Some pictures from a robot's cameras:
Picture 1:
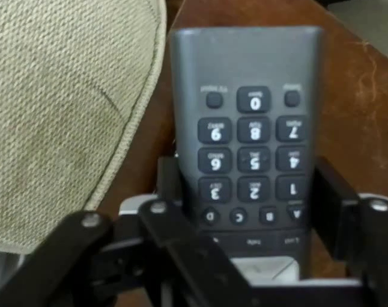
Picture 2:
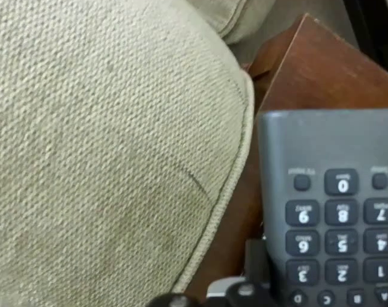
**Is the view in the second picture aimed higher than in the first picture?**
yes

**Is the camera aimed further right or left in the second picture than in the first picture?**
left

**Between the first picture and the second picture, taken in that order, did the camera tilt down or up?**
up

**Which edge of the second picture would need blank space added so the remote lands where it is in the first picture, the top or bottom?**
bottom

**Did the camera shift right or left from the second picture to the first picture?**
right

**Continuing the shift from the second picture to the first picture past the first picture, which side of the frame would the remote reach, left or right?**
left

